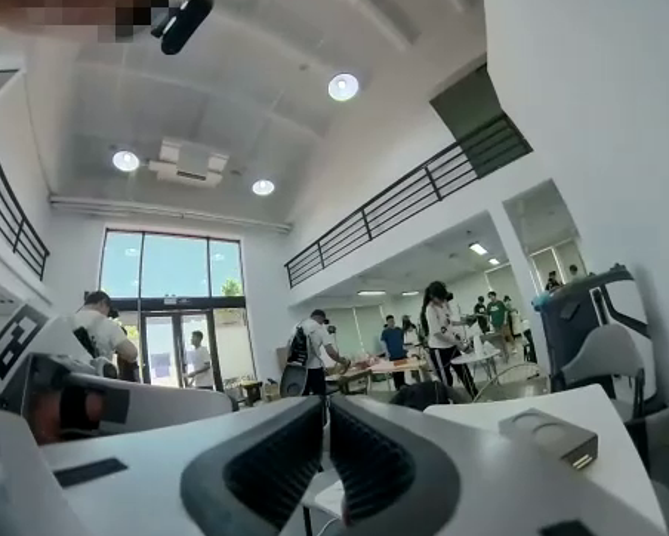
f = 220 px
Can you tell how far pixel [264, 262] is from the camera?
6.11m.

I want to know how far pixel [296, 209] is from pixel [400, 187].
3.23m.

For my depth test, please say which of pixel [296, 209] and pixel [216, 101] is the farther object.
Pixel [296, 209].

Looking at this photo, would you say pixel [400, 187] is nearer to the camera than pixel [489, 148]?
No.

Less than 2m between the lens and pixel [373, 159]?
No.

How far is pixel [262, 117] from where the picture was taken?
4.20m.

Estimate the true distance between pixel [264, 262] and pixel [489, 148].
5.68m.

